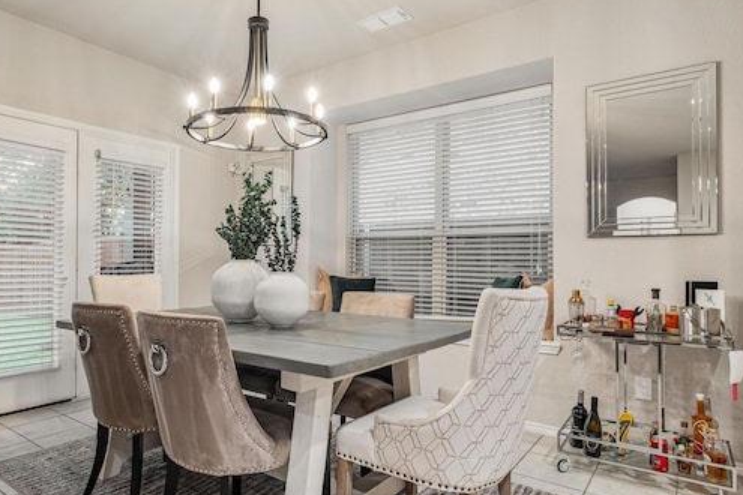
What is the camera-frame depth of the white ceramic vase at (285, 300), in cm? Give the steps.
Edge pixels: (253, 299), (310, 299)
Physical size parallel to the image plane ≈ 24.7 cm
Apparent size = 310 − 253 = 57 px
Focal length ≈ 490 px
Distance = focal length × physical size / apparent size = 490 × 24.7 / 57 = 212.3 cm
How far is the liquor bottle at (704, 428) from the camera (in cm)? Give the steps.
Edge pixels: (698, 392), (700, 455)
Physical size parallel to the image plane ≈ 29.9 cm
Apparent size = √((700 − 698)² + (455 − 392)²) = 63 px
Distance = focal length × physical size / apparent size = 490 × 29.9 / 63 = 232.6 cm
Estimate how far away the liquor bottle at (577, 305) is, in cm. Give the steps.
Edge pixels: (576, 288), (576, 322)
Physical size parallel to the image plane ≈ 19.4 cm
Apparent size = 322 − 288 = 34 px
Distance = focal length × physical size / apparent size = 490 × 19.4 / 34 = 279.6 cm
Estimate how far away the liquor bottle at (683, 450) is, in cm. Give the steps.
Edge pixels: (683, 420), (685, 474)
Physical size parallel to the image plane ≈ 26.2 cm
Apparent size = √((685 − 683)² + (474 − 420)²) = 54 px
Distance = focal length × physical size / apparent size = 490 × 26.2 / 54 = 237.7 cm
